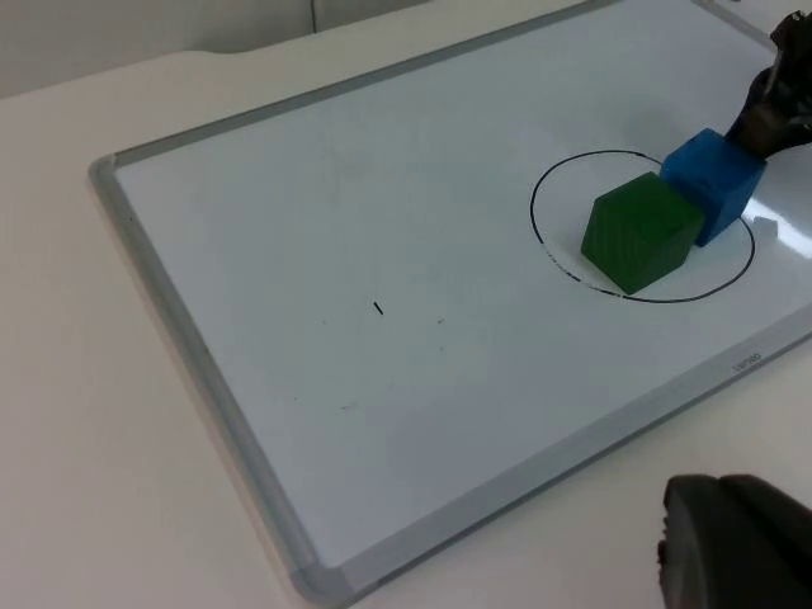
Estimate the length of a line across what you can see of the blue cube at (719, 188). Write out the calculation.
Actual size ≈ 6.1 cm
Endpoints: (684, 146), (740, 213)
Size in pixels = sqrt((740 - 684)^2 + (213 - 146)^2) = 87 px
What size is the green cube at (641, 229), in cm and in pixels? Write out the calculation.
Actual size ≈ 6.8 cm
Endpoints: (602, 272), (676, 191)
Size in pixels = sqrt((676 - 602)^2 + (272 - 191)^2) = 110 px
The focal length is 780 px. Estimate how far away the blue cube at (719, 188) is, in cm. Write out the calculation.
Distance from the camera = focal length * actual size / size in pixels = 780 * 6.1 / 87 = 54.7 cm
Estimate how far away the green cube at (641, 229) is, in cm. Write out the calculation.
Distance from the camera = focal length * actual size / size in pixels = 780 * 6.8 / 110 = 48.2 cm
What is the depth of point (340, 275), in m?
0.52
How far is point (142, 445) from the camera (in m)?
0.44
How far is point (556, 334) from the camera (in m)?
0.49
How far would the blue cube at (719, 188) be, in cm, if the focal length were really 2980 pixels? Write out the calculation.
Distance from the camera = focal length * actual size / size in pixels = 2980 * 6.1 / 87 = 208.9 cm
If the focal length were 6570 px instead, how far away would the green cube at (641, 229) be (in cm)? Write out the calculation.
Distance from the camera = focal length * actual size / size in pixels = 6570 * 6.8 / 110 = 406.1 cm
